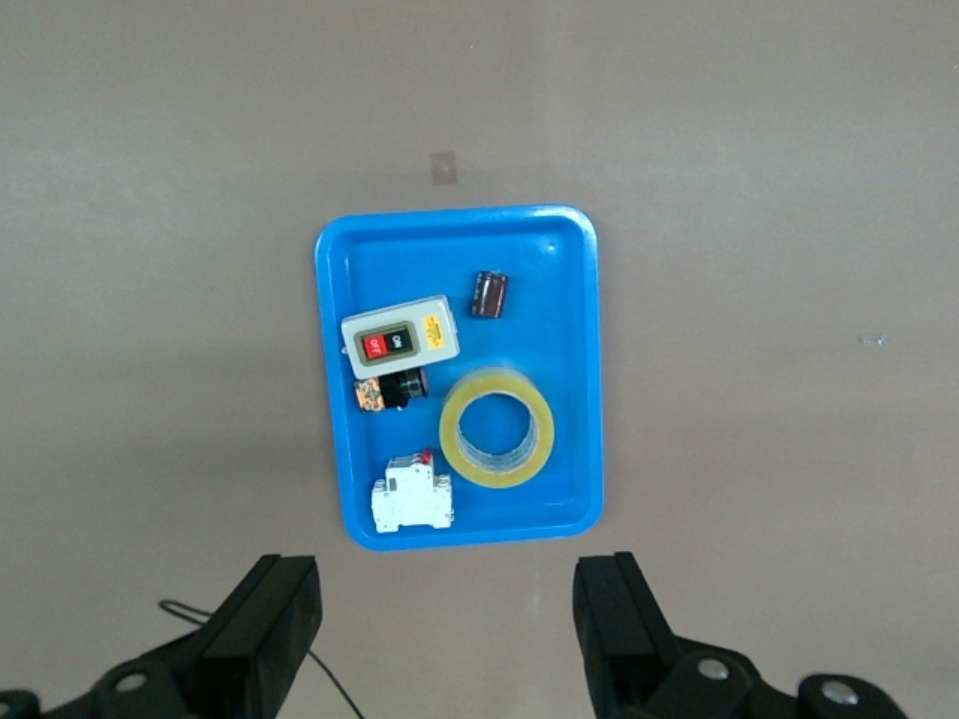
Operator: width of the blue tray, in cm? Just the number.
Robot: 26.4
Operator: In the real world, how wide is the tape, in cm? Just the number.
Robot: 10.9
Operator: Along the viewing direction, how far away is the blue tray, in cm? Just the number.
Robot: 56.6
